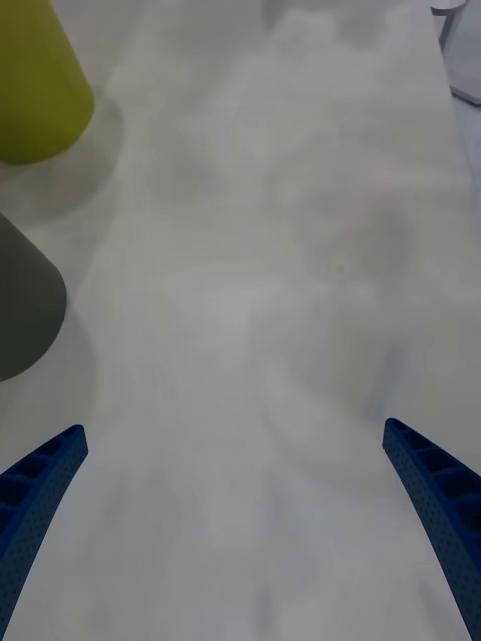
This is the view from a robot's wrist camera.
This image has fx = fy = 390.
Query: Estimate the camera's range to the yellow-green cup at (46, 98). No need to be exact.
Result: around 44 cm
